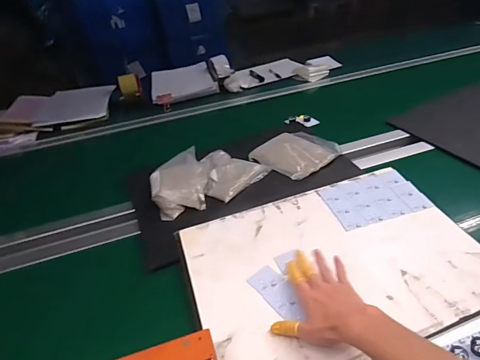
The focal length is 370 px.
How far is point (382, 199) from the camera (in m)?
0.759
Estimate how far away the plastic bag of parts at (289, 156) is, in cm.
90.8
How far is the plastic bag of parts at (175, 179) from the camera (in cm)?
82.5
